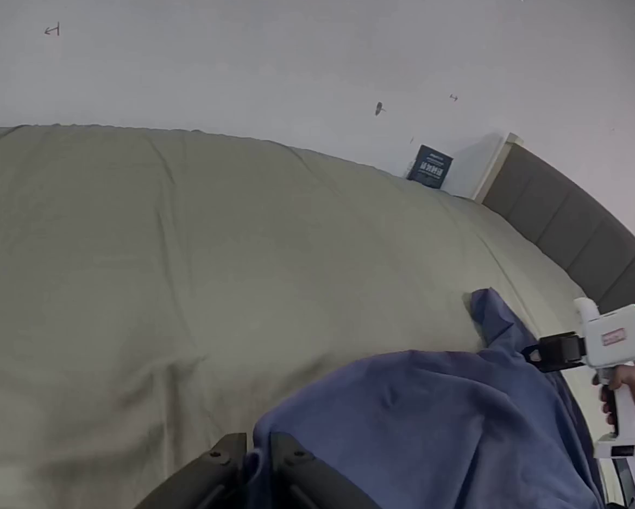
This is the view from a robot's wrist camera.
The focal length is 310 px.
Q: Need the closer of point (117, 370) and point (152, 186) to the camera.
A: point (117, 370)
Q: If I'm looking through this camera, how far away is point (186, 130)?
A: 720 mm
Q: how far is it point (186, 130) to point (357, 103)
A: 522 mm
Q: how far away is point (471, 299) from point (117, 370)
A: 479 mm
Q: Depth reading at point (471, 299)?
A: 456 mm
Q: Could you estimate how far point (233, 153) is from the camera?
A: 647 mm
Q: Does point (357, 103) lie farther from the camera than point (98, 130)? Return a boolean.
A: true
